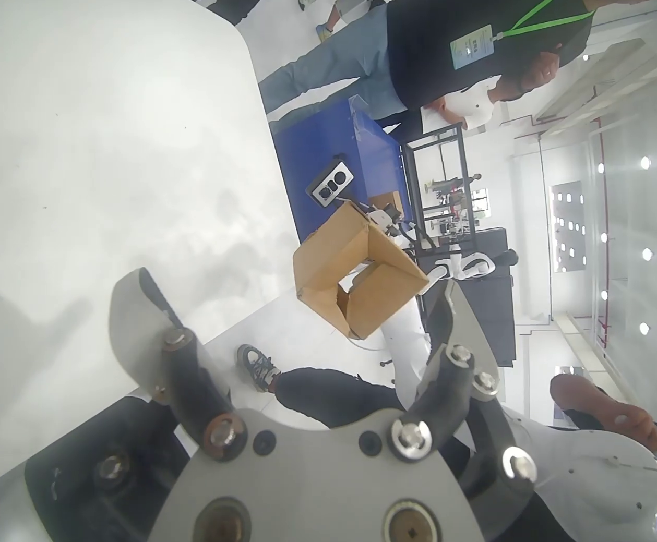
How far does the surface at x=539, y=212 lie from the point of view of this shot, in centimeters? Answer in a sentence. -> Its depth is about 557.1 cm.
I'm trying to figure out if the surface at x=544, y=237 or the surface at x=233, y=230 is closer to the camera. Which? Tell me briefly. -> the surface at x=233, y=230
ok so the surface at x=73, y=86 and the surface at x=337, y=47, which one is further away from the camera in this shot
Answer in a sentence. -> The more distant is the surface at x=337, y=47.
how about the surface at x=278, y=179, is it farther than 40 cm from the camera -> yes
